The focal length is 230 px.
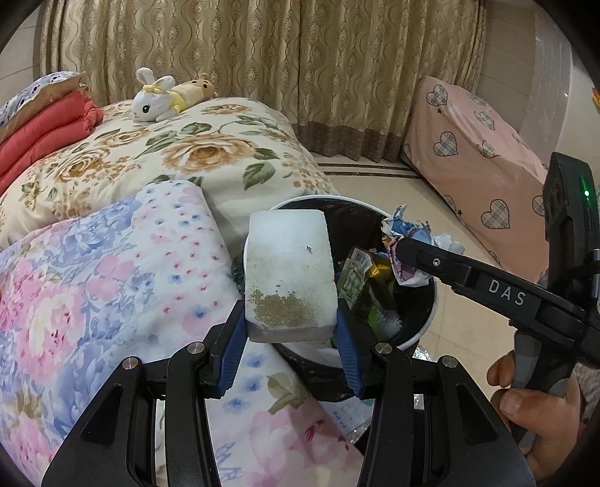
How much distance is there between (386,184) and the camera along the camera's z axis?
143.8 cm

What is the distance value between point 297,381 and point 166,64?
1.57 m

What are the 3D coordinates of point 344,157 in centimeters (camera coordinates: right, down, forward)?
(42.5, -68.1, 164.6)

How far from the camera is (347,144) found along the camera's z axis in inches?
61.77

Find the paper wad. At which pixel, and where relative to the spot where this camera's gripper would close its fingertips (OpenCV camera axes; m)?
[420,233], offset (0.103, -0.044, 0.030)

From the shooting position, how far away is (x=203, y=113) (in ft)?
1.79

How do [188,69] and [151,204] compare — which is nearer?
[151,204]

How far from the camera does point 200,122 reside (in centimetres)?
48.9

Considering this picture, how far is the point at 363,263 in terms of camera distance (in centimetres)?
20.7

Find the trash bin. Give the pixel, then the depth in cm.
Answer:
(420,330), 16.7 cm

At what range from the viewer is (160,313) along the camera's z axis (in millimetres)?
190

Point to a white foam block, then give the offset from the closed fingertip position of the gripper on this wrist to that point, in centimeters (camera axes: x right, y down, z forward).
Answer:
(289, 274), offset (0.0, -2.1, -1.2)

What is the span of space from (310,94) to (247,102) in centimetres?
78.0

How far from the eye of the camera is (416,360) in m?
0.07

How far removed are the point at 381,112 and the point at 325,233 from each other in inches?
66.37

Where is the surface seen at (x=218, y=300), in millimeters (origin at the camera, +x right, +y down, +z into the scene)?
(-66, 51, 207)

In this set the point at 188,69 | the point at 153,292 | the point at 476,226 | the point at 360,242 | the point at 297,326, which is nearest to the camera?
the point at 297,326

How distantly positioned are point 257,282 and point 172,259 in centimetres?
16.8

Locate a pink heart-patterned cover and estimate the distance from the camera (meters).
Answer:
(473, 150), 0.985 meters

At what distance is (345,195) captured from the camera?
1.26 m

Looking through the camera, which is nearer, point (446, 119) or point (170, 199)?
point (170, 199)
